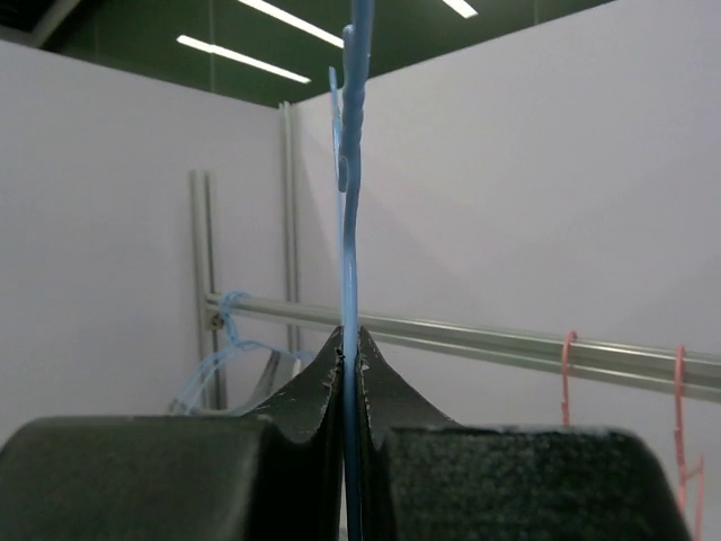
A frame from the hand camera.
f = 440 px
> How far away from the viewer does point (41, 184) sit?
about 72.5cm
> For point (8, 135) and point (319, 425), which is farther from the camera?
point (8, 135)
> I'd like to know the distance between point (41, 184) and point (33, 213).
about 5.1cm
> Let me know the depth of point (154, 224).
about 86.2cm
> Need depth of point (614, 263) from the camera.
about 64.1cm
> How far into the scene is point (33, 213), counting from the camera?
about 71.8cm
> How far are point (319, 425) and point (614, 263) from each other?
about 68.4cm
> Estimate how far from the lens point (267, 397) is.
about 83.5cm
